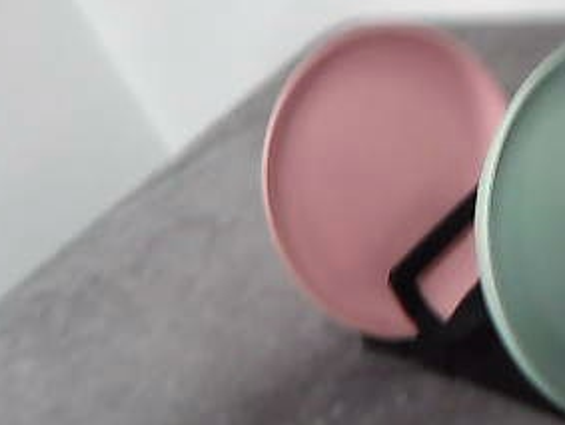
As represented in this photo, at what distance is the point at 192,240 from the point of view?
86.1 cm

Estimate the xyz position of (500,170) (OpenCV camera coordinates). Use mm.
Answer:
(98, -19, 408)

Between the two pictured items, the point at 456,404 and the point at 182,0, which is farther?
the point at 182,0

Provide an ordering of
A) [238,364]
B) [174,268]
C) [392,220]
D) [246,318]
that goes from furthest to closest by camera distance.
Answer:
[174,268] → [246,318] → [238,364] → [392,220]

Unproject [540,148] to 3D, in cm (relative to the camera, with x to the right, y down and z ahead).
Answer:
(12.2, -3.0, 42.9)

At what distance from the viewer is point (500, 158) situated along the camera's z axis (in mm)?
406

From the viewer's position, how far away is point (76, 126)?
1.704 meters

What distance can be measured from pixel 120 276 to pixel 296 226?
1.180 ft

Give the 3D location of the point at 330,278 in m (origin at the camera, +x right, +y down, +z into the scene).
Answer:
(0.030, 0.041, 0.558)

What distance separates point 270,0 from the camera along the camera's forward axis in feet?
4.100

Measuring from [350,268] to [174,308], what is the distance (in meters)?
0.251

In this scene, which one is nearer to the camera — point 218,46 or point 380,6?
point 380,6

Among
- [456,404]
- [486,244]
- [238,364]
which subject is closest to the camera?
[486,244]

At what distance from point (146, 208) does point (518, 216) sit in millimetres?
598

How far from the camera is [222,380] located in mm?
666

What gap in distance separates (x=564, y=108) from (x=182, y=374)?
0.377 metres

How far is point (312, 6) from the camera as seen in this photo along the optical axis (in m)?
1.188

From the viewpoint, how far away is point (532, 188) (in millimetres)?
426

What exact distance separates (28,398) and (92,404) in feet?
0.267

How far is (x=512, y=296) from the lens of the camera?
0.407 meters

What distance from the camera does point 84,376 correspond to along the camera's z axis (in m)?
0.752

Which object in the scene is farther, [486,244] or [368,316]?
[368,316]

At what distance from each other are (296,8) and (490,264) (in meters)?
0.872
